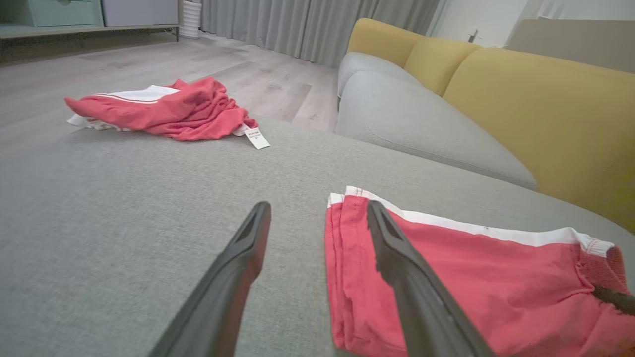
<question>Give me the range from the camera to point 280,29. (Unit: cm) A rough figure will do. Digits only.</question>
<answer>329</answer>
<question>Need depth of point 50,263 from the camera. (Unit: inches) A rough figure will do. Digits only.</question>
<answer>6</answer>
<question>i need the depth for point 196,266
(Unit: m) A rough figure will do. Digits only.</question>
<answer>0.19</answer>
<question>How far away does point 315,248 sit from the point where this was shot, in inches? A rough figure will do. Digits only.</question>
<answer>9</answer>
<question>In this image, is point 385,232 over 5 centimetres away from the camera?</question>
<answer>yes</answer>
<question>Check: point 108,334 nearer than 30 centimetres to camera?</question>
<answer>yes</answer>
